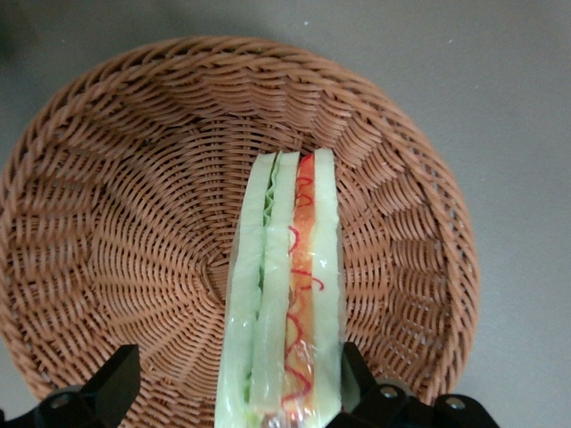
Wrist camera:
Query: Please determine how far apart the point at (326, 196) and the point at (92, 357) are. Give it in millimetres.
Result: 212 millimetres
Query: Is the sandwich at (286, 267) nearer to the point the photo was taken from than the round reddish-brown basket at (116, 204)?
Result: Yes
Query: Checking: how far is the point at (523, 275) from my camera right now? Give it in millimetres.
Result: 244 millimetres
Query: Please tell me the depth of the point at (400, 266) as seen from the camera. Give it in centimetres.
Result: 22.9 centimetres
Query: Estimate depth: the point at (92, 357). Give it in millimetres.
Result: 253 millimetres
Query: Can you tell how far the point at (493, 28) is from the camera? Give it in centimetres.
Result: 21.4 centimetres
